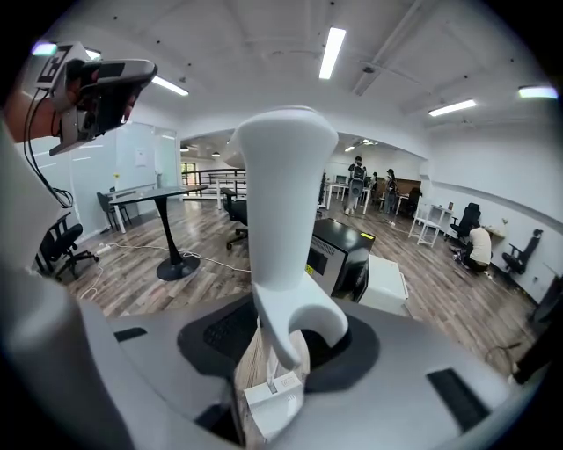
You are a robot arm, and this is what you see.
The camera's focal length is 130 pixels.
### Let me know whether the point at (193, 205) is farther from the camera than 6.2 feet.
Yes

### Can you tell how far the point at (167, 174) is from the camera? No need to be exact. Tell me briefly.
About 10 feet.

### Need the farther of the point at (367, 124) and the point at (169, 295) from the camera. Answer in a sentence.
The point at (367, 124) sits farther back.

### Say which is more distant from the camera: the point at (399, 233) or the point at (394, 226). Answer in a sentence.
The point at (394, 226) is the more distant one.

